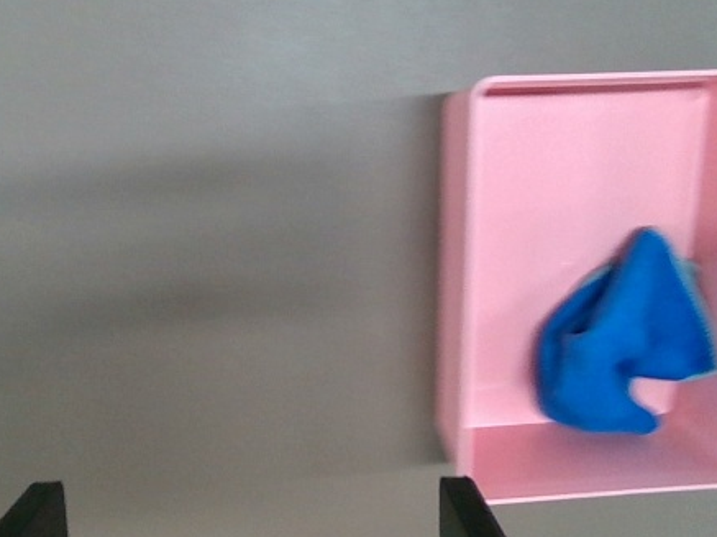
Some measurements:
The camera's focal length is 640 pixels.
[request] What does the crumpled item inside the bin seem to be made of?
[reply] It seems to be made of soft fabric.
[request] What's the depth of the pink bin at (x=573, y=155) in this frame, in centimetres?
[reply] 54.5 centimetres
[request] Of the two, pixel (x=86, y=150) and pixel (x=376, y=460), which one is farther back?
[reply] pixel (x=376, y=460)
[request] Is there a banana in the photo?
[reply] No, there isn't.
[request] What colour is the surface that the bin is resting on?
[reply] Grey
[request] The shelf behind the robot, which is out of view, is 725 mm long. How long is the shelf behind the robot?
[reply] The shelf behind the robot is 725 mm long.
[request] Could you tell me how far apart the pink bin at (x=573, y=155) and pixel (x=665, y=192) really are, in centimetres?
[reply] 9.1 centimetres
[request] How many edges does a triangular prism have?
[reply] A triangular prism has nine edges.
